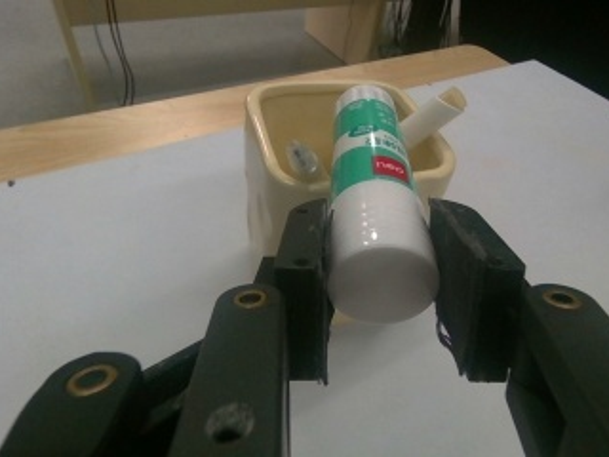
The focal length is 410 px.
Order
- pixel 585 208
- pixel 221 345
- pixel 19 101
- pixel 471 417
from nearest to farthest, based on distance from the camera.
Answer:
1. pixel 221 345
2. pixel 471 417
3. pixel 585 208
4. pixel 19 101

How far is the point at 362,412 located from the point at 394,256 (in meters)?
0.145

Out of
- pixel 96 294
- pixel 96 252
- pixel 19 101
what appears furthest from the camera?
pixel 19 101

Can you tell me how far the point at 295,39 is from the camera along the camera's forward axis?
6.880ft

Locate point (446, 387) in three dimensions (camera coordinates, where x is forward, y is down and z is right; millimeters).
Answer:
(215, 85, 76)

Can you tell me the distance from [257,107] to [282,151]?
40mm

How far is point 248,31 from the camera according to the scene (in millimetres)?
2103

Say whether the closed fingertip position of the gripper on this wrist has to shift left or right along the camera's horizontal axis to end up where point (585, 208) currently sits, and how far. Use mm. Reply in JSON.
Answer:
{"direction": "right", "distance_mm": 217}

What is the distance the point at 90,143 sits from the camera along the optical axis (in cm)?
36.8

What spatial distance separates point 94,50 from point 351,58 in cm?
107.5

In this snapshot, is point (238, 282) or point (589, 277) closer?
point (238, 282)

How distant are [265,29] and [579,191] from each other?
6.920ft

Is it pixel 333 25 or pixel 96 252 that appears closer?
pixel 96 252

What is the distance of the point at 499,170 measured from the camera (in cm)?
35.4

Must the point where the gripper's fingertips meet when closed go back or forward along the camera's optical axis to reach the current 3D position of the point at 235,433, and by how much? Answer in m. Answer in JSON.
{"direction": "back", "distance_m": 0.060}

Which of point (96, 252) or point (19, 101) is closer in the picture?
point (96, 252)

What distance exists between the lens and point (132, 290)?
24.6 centimetres

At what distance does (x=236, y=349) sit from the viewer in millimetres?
63

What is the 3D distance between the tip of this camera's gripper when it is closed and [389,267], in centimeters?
2.3

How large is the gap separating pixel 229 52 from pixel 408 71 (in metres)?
1.608

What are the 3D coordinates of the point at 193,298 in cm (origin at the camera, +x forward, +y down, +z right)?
(24.4, 4.0, -6.4)

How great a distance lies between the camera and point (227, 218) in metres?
0.291

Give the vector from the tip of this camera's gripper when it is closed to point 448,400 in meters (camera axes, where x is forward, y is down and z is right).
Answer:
(0.099, 0.088, 0.056)

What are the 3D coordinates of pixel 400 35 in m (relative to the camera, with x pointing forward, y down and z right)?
(1.612, -0.768, 0.384)

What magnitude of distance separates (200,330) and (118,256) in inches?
2.99

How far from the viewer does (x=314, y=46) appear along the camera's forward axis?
205.8 centimetres

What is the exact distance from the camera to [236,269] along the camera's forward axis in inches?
10.25
